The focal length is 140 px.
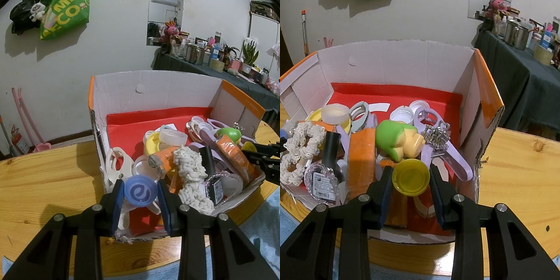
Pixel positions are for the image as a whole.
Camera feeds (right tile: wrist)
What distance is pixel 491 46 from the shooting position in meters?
0.556

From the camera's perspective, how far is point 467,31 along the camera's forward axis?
73.2 centimetres

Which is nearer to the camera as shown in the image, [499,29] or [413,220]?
[413,220]

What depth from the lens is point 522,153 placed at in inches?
7.72

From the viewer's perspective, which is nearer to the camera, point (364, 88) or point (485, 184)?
point (485, 184)

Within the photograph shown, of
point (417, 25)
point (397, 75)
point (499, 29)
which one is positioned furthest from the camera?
point (417, 25)

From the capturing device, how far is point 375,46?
179 millimetres

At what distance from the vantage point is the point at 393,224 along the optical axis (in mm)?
115

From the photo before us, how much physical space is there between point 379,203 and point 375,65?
0.696 feet

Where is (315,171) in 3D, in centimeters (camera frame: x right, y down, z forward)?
(-11.1, 3.5, 12.2)

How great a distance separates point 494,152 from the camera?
0.646ft

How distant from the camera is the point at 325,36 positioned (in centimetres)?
78.6

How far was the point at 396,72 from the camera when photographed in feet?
0.689

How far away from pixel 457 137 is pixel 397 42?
163mm

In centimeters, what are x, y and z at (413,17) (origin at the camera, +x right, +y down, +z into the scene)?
(-2.6, -80.6, 70.0)

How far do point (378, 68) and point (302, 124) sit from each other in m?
0.147

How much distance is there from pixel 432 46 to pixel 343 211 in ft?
0.675
